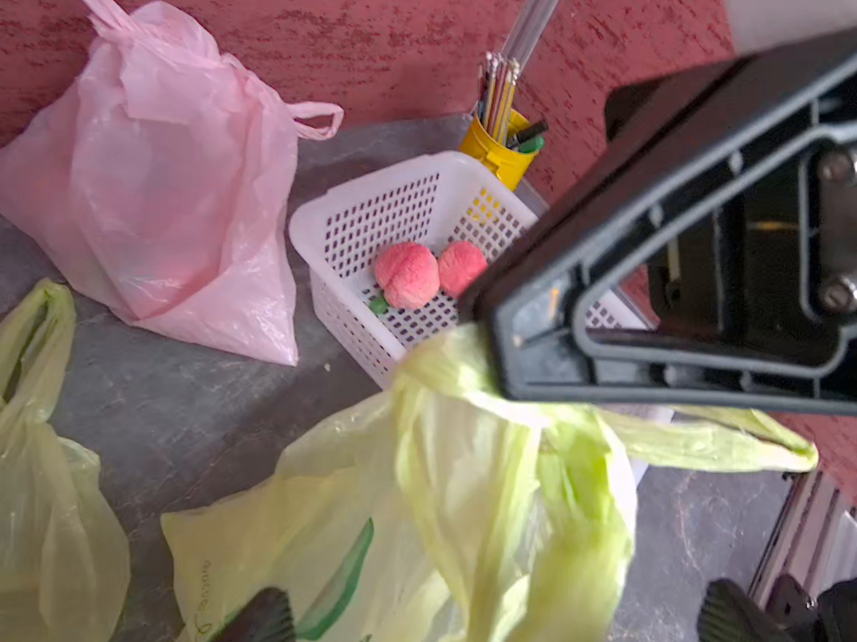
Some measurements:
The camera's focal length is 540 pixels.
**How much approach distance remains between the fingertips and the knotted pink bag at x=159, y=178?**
0.321 m.

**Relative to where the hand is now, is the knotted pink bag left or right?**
Left.

